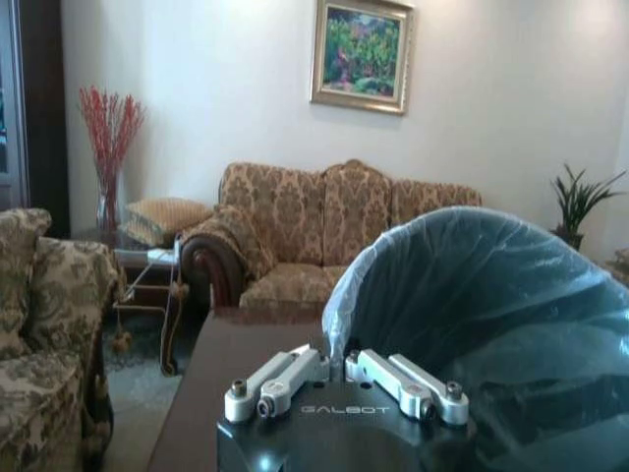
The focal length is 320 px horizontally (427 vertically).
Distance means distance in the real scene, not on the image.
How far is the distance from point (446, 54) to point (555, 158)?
1332 mm

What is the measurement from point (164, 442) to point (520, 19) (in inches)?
138.37

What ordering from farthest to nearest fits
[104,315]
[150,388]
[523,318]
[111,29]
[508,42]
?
[508,42]
[111,29]
[150,388]
[104,315]
[523,318]

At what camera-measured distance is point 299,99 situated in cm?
261.6

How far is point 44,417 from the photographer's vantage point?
0.87 metres

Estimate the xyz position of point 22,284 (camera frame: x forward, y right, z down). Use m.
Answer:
(1.051, -0.982, 0.119)

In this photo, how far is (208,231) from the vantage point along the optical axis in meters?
1.75

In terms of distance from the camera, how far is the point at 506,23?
2.82 m

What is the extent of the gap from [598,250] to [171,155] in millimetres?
4060

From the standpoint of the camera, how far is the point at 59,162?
7.515 feet

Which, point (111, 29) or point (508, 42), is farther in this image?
point (508, 42)

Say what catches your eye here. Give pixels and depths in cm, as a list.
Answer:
- bagged bin (490, 315): 24.6 cm

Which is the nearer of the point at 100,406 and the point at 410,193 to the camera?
the point at 100,406

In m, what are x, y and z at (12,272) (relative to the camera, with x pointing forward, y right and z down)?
(1.036, -0.999, 0.088)

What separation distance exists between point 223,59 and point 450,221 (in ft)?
8.62

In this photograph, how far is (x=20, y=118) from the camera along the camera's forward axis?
196.4 cm

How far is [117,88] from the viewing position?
2.41 m

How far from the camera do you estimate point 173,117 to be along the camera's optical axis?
8.155 ft
